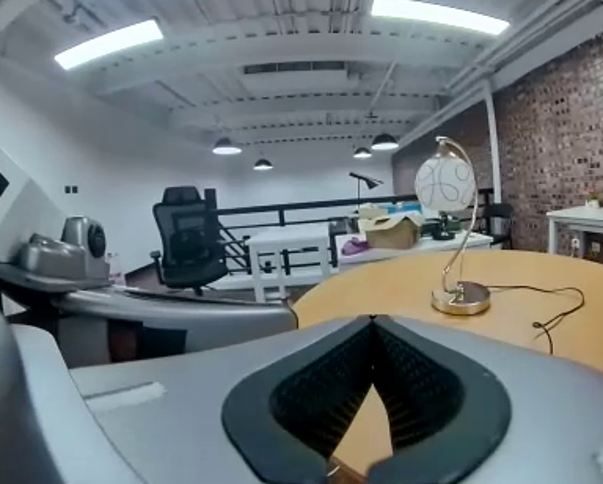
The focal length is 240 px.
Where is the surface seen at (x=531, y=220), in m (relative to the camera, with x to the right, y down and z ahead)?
(2.648, -0.137, 1.920)

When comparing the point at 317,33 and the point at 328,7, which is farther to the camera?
the point at 317,33

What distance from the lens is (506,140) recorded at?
207.3cm

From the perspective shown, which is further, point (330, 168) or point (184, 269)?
point (330, 168)

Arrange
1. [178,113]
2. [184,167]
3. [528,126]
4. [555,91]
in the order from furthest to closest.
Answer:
[184,167]
[178,113]
[528,126]
[555,91]

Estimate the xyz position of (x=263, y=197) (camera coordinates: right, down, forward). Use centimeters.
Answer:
(-83.7, -93.1, 510.1)

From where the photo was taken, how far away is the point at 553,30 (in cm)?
83.6

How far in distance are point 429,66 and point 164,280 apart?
414.6 centimetres

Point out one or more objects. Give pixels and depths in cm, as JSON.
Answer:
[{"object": "lamp", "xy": [443, 183], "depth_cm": 38.5}]

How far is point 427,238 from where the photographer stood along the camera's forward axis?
1.16 metres

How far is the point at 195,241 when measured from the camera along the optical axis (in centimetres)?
217.9

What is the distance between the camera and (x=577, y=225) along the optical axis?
3.343 ft

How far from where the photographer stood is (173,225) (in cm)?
208.7

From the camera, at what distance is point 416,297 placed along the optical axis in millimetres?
586

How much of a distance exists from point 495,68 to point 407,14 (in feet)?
6.65

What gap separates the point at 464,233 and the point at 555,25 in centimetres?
248.1

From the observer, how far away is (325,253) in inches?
66.72

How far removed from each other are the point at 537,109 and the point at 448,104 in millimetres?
1909
